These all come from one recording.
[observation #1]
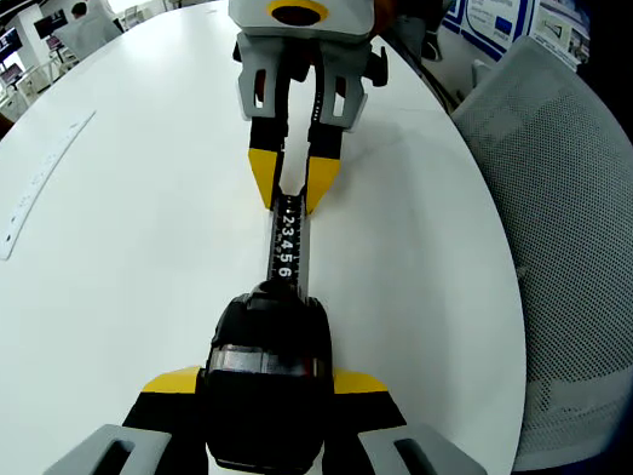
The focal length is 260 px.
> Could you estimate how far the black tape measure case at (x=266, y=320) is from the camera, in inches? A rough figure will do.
Roughly 3 inches from the viewpoint.
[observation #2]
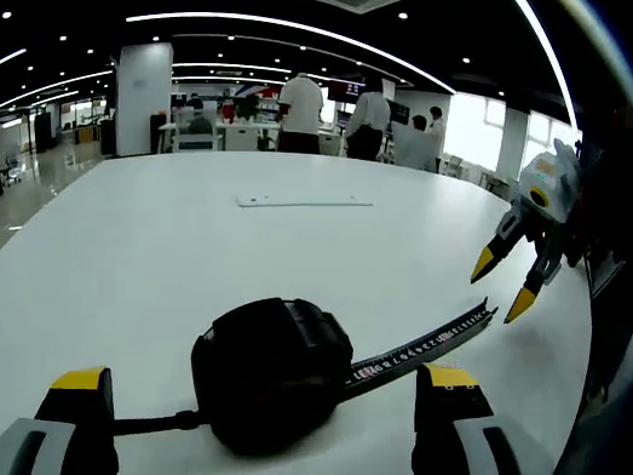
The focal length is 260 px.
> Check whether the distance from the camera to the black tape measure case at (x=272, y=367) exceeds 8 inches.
no
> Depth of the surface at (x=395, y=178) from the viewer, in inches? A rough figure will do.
Estimated at 37 inches.
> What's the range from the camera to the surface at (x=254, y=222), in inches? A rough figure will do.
It's 15 inches away.
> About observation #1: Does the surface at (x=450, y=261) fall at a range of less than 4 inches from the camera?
no
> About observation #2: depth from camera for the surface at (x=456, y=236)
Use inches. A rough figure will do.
The depth is 19 inches.
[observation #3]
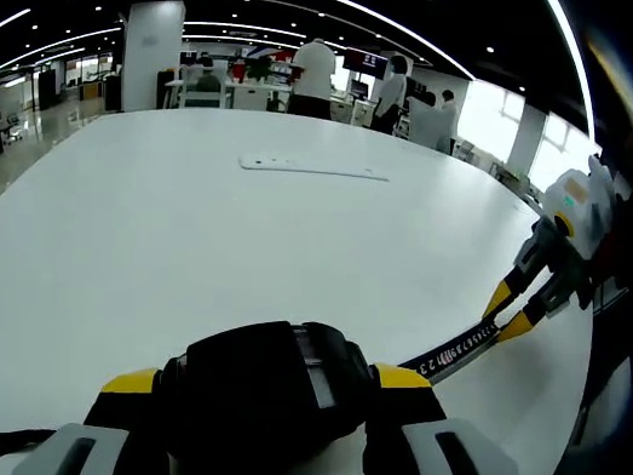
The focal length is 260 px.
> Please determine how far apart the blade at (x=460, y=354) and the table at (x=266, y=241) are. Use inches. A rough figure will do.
It's about 8 inches.
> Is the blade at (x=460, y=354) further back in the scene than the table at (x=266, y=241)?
no
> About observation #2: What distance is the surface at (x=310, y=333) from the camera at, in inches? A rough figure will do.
Around 4 inches.
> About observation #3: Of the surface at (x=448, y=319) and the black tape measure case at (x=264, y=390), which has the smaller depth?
I'd say the black tape measure case at (x=264, y=390).
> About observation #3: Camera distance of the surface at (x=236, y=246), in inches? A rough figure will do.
I'd say 9 inches.
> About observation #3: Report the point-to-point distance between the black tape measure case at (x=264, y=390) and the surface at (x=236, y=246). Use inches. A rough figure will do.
About 7 inches.
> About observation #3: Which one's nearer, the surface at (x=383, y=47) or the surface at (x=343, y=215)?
It looks like the surface at (x=343, y=215) is nearer.
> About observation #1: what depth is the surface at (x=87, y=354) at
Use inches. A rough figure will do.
Around 5 inches.
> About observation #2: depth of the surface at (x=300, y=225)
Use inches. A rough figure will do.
Estimated at 15 inches.
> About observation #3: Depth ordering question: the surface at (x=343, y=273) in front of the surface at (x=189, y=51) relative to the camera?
yes
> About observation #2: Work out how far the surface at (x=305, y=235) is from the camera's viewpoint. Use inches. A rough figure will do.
The surface at (x=305, y=235) sits about 14 inches away.
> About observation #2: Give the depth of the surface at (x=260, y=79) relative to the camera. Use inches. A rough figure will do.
The depth is 211 inches.
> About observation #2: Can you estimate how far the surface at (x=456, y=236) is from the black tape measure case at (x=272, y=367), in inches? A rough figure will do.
I get 20 inches.
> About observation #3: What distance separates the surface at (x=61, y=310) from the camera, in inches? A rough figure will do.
Its depth is about 4 inches.
